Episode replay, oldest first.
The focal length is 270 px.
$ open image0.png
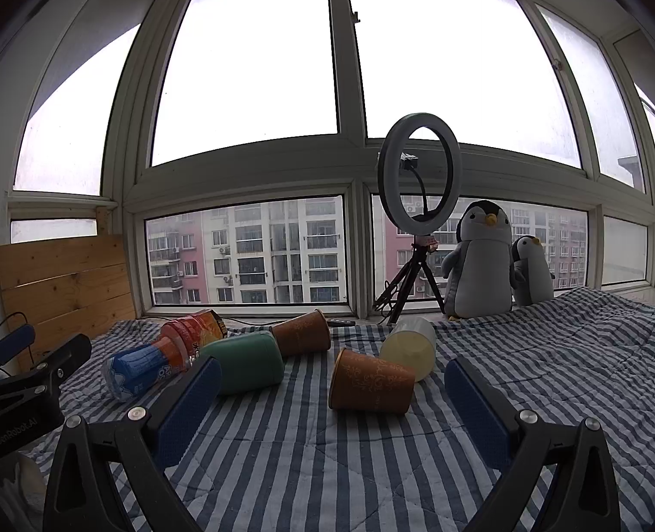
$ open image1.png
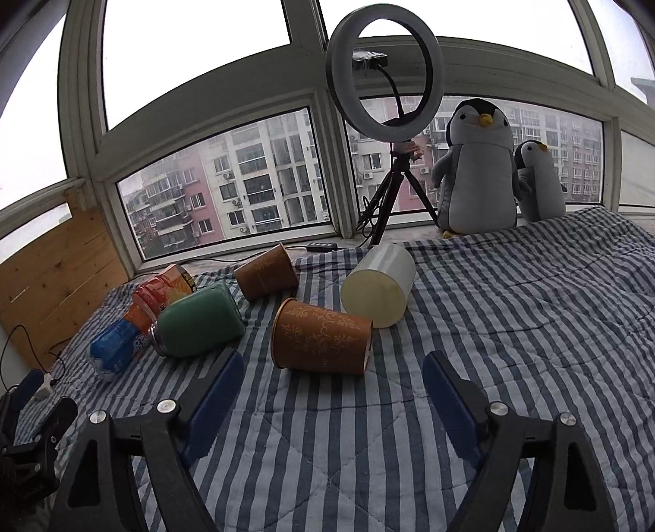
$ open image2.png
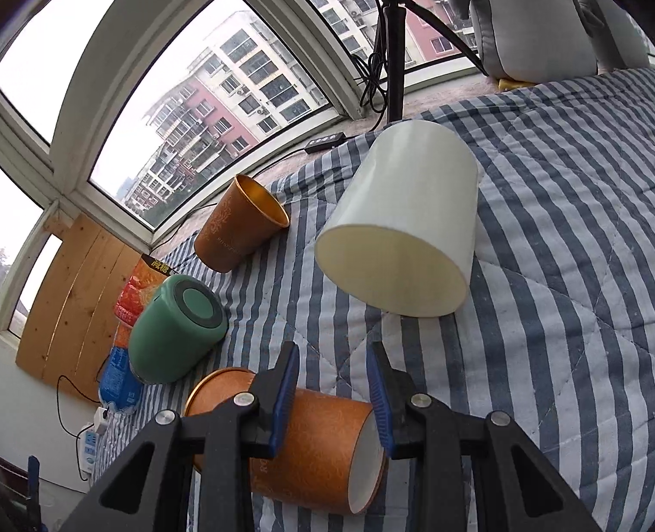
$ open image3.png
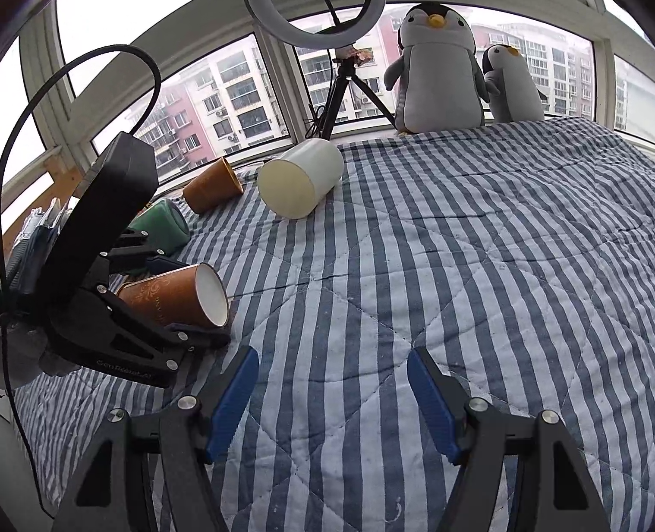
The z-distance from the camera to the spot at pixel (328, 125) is 43.5 centimeters.
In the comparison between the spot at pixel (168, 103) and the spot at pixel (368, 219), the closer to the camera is the spot at pixel (368, 219).
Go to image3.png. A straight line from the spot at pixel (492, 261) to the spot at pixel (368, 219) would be 12.6 centimeters long.
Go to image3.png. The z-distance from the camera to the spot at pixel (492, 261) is 18.2 centimeters.
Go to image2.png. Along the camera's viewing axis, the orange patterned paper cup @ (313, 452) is 7.9 centimeters out.
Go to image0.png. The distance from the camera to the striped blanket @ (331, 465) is 18.5 centimeters.
